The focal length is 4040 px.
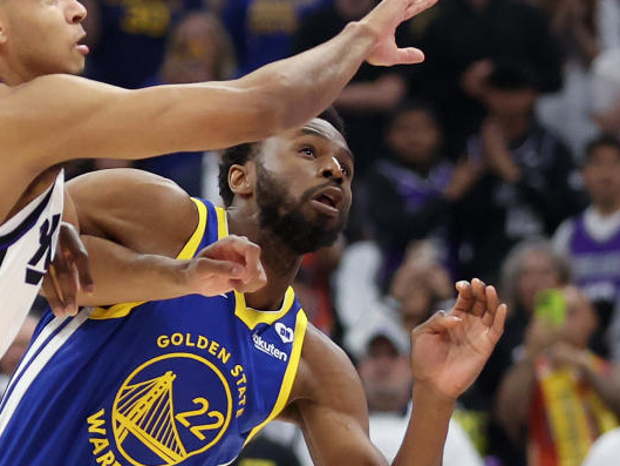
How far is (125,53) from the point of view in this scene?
28.8 metres

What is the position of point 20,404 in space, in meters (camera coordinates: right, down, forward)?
(-0.84, 0.50, 11.68)

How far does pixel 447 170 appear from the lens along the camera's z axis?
86.5 ft

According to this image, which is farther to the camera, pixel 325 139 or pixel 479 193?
pixel 479 193

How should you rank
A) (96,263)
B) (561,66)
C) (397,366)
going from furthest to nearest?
(561,66) > (397,366) > (96,263)

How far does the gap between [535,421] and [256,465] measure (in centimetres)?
240

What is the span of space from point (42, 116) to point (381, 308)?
14.3 metres

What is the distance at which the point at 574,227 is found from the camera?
25.2 meters

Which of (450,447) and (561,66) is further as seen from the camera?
(561,66)

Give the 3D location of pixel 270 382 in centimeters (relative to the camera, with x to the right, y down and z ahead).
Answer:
(-12, 45, 1215)

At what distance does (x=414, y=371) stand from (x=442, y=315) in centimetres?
22

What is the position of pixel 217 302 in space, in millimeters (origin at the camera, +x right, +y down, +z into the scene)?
(-271, 203, 11841)

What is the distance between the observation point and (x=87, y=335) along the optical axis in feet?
38.4

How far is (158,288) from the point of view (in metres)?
10.9

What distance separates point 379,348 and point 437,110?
515cm

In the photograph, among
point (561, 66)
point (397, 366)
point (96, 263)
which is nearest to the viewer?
point (96, 263)

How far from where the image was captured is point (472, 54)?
88.8 feet

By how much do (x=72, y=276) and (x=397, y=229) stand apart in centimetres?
1424

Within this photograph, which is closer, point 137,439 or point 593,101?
point 137,439

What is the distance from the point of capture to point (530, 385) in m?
23.1

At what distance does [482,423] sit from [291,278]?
11.5 m

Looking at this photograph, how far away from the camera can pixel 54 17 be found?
1004cm

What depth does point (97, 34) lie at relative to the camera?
2874 centimetres
